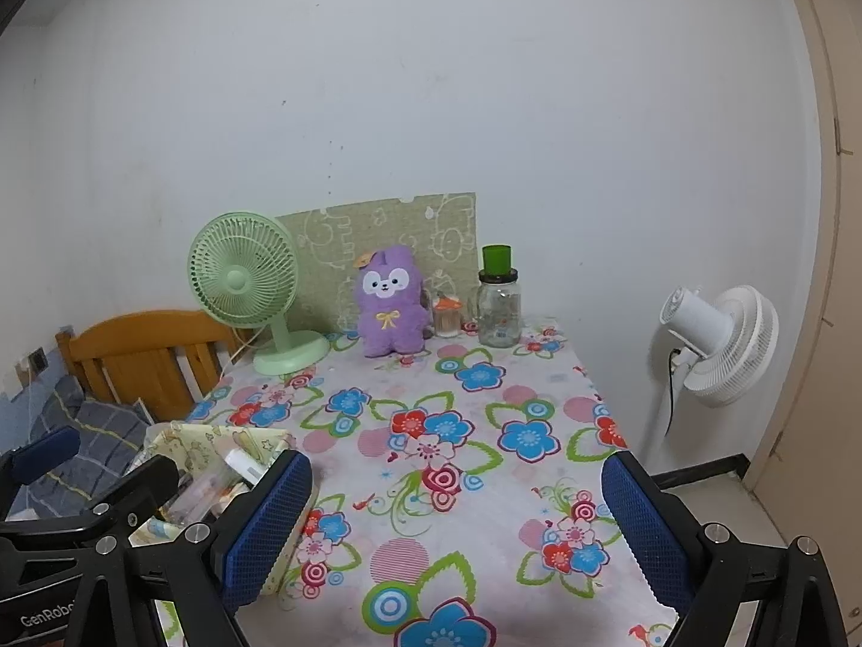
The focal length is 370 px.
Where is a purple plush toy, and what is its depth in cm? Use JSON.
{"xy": [393, 317], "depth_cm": 68.6}
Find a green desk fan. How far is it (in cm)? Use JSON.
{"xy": [243, 260], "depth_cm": 53.4}
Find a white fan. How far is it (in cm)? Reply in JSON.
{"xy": [730, 336], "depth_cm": 62.9}
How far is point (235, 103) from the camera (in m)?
0.58
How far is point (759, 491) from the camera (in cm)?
97.6
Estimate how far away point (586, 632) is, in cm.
22.9
